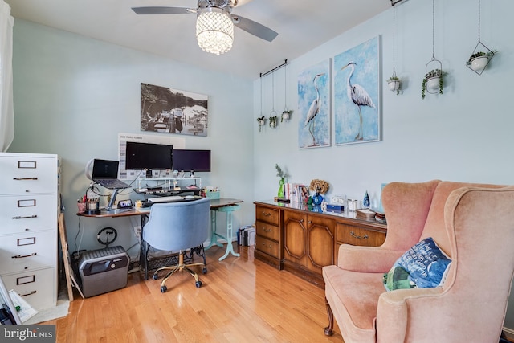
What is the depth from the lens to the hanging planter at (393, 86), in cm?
221.3
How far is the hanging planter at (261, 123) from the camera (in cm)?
397.9
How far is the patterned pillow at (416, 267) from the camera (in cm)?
127.4
